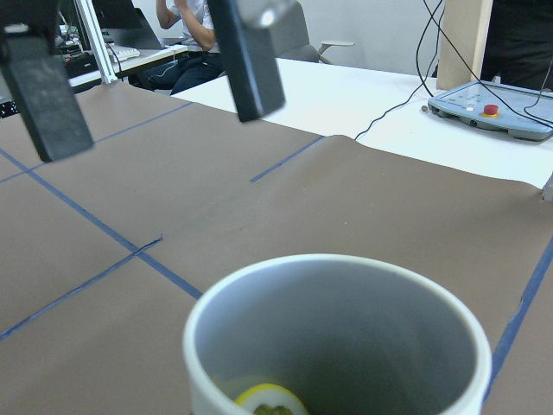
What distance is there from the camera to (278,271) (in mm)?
152

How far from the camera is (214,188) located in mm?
632

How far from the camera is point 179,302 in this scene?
1.435ft

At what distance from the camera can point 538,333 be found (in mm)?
358

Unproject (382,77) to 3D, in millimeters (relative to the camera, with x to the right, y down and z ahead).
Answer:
(343, -422, 1310)

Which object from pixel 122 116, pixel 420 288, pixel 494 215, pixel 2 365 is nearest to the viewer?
pixel 420 288

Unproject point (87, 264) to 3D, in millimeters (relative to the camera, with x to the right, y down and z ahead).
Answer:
(-241, 75, 508)

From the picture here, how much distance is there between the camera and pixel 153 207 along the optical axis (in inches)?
23.92

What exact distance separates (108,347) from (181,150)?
0.443 metres

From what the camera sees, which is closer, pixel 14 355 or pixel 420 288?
pixel 420 288

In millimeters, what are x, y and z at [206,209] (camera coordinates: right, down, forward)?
(-105, 5, 585)

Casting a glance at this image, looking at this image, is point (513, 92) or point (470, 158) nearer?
point (470, 158)

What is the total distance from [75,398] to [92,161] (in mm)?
519

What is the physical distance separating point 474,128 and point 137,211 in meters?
0.768

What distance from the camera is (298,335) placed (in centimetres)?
16.0

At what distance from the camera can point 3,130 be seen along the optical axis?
968mm

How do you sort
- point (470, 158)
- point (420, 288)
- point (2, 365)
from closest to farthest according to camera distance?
point (420, 288), point (2, 365), point (470, 158)

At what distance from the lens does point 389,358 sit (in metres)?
0.152

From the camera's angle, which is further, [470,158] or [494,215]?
[470,158]

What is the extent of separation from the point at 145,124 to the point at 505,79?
1147mm

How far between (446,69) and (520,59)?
337mm

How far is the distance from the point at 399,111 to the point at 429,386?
100.8cm

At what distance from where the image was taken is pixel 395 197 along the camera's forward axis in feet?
1.832
